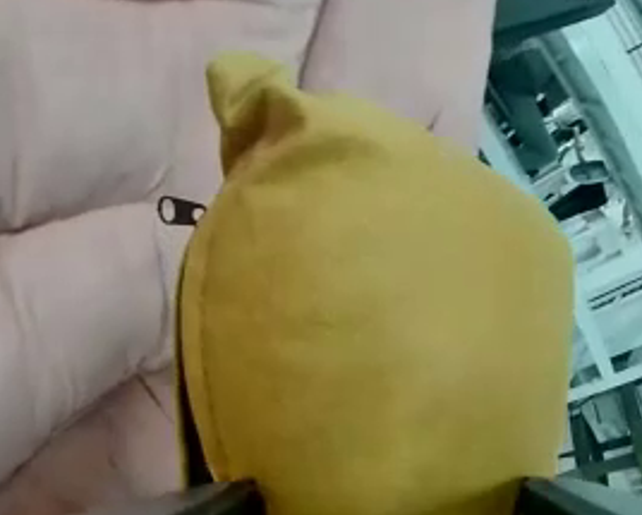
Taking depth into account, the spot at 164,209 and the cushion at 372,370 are 0.235 meters apart.
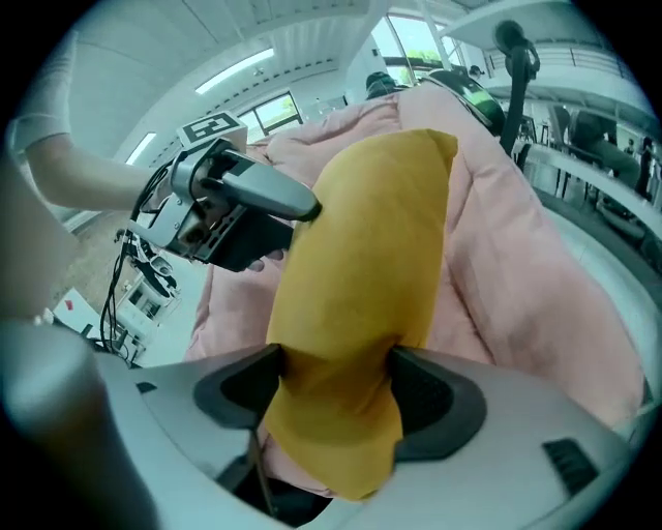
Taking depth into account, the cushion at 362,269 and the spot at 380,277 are 0.015 meters apart.
